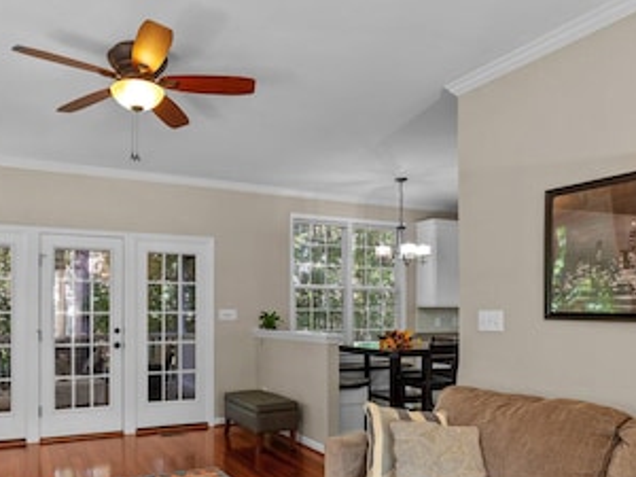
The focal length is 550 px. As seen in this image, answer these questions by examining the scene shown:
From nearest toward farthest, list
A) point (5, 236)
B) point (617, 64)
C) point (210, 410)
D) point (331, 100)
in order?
point (617, 64)
point (331, 100)
point (5, 236)
point (210, 410)

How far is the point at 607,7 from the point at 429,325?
486 centimetres

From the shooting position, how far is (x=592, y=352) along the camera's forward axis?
8.97 ft

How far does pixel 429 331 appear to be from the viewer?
717 centimetres

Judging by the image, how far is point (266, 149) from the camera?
15.7ft

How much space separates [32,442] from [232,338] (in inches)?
86.0

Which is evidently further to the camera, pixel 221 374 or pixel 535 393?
pixel 221 374

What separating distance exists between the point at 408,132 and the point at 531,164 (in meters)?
1.49

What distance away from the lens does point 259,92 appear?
3614 mm

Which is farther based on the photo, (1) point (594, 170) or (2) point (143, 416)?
(2) point (143, 416)

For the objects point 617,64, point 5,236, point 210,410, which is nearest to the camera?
point 617,64

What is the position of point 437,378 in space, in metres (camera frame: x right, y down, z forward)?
(1.04, 1.29, 5.01)

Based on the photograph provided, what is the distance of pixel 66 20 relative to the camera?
8.60 ft

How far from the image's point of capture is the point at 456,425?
8.95 ft

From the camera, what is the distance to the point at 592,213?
281cm

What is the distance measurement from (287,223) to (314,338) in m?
1.82

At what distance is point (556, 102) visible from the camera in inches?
120

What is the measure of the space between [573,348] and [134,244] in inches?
153

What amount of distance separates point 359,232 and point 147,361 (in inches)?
118

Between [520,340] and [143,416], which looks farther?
[143,416]

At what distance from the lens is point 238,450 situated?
451cm

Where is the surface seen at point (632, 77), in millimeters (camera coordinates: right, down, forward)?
(1342, -672, 2757)

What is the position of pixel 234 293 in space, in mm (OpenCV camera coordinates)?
(-928, 611, 5721)
